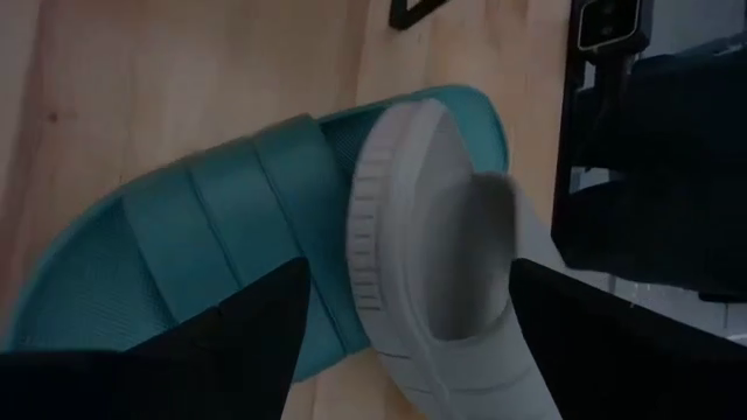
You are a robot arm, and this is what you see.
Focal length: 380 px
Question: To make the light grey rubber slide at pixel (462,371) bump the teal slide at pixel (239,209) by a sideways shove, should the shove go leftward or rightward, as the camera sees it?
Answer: leftward

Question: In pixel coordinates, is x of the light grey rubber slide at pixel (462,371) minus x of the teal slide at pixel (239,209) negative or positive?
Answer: positive

